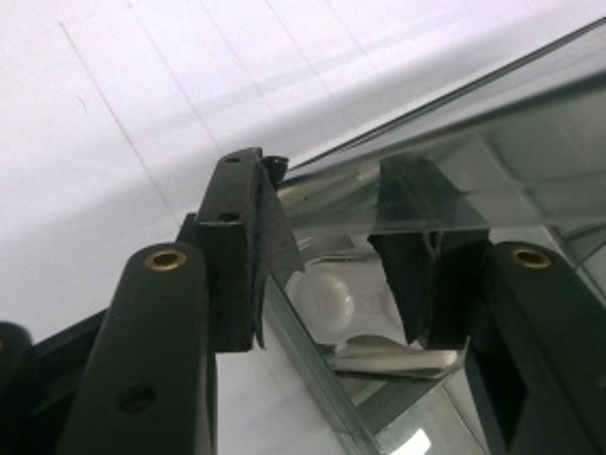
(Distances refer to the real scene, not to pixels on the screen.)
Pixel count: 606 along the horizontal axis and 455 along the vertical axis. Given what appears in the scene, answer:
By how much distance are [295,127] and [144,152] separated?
0.215 ft

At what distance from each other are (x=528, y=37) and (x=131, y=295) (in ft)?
0.91

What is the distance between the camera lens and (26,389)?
6.0 cm

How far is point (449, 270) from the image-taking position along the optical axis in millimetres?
86

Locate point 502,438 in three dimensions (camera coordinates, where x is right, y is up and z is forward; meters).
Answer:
(0.031, -0.032, 0.072)

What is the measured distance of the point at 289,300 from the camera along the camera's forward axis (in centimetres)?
13.7

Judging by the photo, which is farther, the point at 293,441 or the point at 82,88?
the point at 82,88

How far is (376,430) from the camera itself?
4.68 inches

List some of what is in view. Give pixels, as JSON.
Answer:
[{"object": "lid", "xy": [538, 142]}]

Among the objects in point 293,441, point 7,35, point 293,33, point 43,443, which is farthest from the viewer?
point 293,33

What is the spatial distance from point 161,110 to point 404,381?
0.458 feet

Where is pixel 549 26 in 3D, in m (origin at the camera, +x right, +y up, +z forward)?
(0.148, 0.120, 0.275)

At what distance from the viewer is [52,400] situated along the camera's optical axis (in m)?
0.06

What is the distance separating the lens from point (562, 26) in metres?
0.28

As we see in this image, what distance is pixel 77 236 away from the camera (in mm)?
166

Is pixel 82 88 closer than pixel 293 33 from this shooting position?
Yes

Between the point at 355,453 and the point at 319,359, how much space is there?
6.1 centimetres

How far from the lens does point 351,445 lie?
16.5 cm
